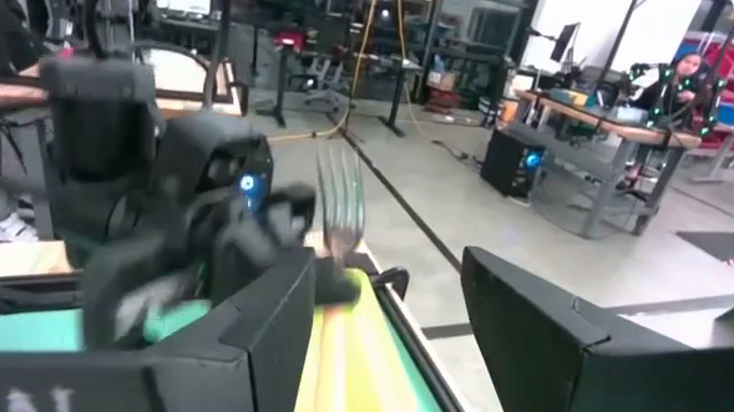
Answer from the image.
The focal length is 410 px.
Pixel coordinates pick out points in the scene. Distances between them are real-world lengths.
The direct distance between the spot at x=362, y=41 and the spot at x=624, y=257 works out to 315 cm.
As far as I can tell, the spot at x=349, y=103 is 453 cm from the camera.
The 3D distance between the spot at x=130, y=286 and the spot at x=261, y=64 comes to 486 cm.
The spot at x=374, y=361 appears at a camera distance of 51 cm.
